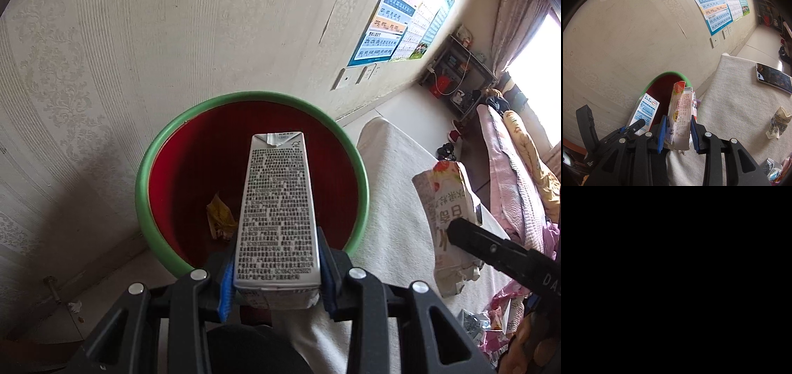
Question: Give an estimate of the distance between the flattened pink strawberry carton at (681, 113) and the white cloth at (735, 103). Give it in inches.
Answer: 6.2 in

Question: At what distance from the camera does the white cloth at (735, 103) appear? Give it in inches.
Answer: 7.4 in

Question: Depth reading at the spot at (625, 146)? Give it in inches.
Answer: 2.3 in

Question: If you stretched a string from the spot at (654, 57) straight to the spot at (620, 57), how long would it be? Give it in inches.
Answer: 6.5 in

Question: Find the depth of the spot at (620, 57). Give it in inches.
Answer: 11.4 in

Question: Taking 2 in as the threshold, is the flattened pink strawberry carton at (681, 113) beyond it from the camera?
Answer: yes

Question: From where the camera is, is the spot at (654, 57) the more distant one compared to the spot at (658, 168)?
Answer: yes

